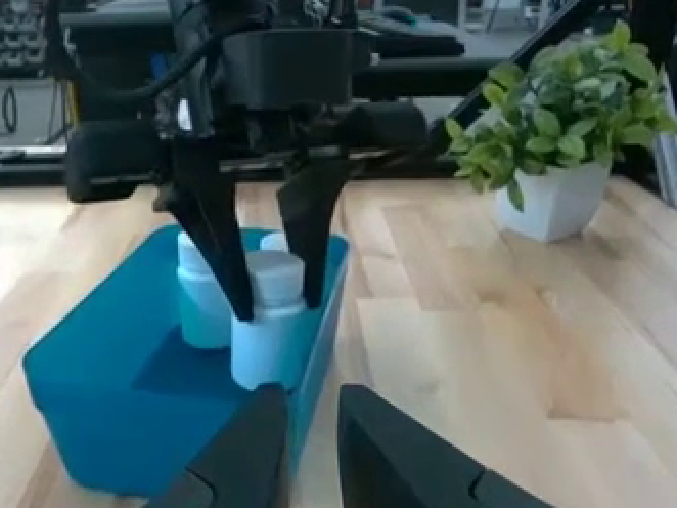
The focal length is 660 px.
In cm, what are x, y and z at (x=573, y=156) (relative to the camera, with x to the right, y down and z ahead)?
(17.8, -7.4, 54.3)

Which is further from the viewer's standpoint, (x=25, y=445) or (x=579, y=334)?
(x=579, y=334)

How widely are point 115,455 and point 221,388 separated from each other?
83 millimetres

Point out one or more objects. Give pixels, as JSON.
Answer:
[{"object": "basket", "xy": [129, 384]}]

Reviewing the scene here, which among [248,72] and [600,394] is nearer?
[248,72]

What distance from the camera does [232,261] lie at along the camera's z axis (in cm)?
31.6

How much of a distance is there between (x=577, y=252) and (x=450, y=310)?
162mm

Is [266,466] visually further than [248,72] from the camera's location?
No

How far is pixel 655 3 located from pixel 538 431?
1.777 feet

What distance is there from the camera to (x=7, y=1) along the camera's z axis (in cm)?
380.4

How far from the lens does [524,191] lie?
23.73 inches

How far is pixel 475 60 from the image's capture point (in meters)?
0.933

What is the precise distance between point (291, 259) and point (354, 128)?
0.073 m

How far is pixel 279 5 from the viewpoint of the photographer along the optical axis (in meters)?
0.296

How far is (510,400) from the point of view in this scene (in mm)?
393

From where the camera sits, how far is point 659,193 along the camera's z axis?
728 millimetres

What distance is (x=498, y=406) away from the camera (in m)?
0.388

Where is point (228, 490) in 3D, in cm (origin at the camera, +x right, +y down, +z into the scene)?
(-1.2, 2.5, 6.7)
